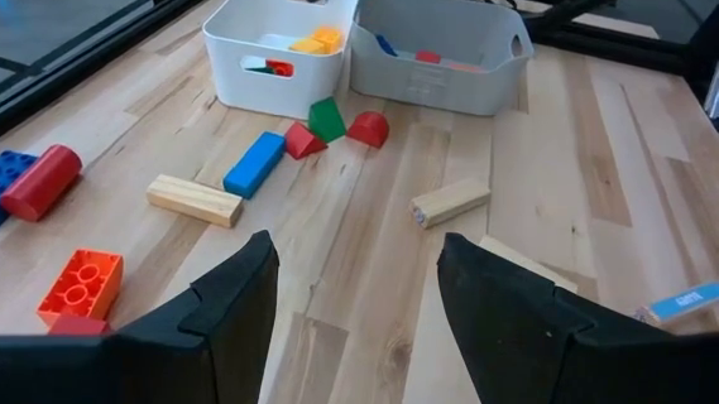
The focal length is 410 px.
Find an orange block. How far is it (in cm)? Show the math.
Location: (82, 293)
Endpoints: (61, 274), (109, 306)
Apparent size = √((109 - 61)² + (306 - 274)²) = 58 px
Physical size ≈ 3.8 cm
Depth = focal length × physical size / apparent size = 410 × 3.8 / 58 = 26.9 cm
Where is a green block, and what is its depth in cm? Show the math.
Location: (327, 125)
Endpoints: (316, 104), (333, 139)
Apparent size = √((333 - 316)² + (139 - 104)²) = 39 px
Physical size ≈ 4.0 cm
Depth = focal length × physical size / apparent size = 410 × 4.0 / 39 = 42.1 cm
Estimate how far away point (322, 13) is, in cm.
54.4
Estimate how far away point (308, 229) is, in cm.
33.9
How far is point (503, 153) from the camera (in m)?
0.434
